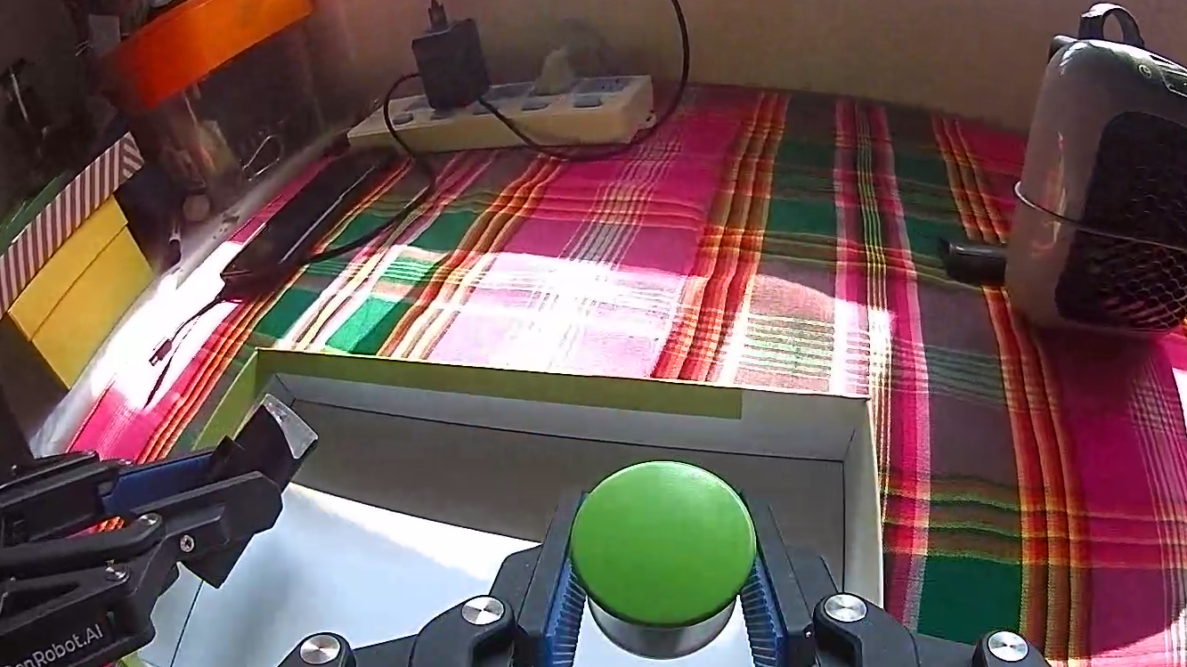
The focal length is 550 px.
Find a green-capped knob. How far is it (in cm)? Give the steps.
Position in the image: (662, 540)
Edges: (575, 571), (754, 529)
Size in pixels = √((754 - 575)² + (571 - 529)²) = 184 px
Actual size ≈ 3.4 cm
Distance from the camera = focal length × actual size / size in pixels = 550 × 3.4 / 184 = 10.2 cm
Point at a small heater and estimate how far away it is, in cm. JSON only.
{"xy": [1097, 235], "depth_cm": 15.8}
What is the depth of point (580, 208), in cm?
29.9
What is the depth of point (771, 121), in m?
0.36
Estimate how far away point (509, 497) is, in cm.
17.9
